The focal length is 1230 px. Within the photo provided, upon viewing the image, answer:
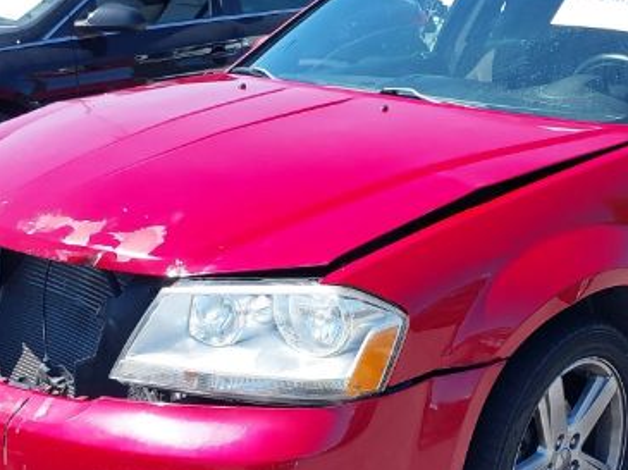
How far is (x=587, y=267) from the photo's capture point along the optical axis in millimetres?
2985

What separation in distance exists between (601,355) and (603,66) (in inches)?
38.2

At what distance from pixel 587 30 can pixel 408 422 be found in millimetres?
1663

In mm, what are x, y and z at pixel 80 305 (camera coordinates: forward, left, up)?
(2880, 539, -165)

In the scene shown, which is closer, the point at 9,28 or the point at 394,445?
the point at 394,445

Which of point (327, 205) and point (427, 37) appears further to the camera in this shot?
point (427, 37)

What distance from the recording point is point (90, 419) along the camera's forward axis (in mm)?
2615

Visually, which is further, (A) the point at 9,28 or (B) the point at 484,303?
(A) the point at 9,28

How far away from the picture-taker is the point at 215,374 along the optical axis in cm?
257

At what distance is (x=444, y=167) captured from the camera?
3.01 m

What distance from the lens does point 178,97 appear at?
3.84 m

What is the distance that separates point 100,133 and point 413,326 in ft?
4.02

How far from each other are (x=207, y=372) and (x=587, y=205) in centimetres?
109

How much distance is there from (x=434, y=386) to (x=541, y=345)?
1.31 feet

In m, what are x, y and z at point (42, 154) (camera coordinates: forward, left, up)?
(3.31, 0.71, 0.21)

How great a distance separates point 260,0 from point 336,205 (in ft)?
16.0

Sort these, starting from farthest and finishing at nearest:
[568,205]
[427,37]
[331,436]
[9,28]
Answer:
[9,28] > [427,37] > [568,205] > [331,436]

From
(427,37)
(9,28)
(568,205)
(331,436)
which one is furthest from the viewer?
(9,28)

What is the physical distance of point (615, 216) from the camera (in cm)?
312

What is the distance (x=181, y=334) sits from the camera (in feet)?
8.61

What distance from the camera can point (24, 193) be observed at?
10.0 ft

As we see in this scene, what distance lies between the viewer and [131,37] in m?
6.84

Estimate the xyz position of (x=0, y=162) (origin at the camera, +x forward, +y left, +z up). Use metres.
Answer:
(3.32, 0.82, 0.19)
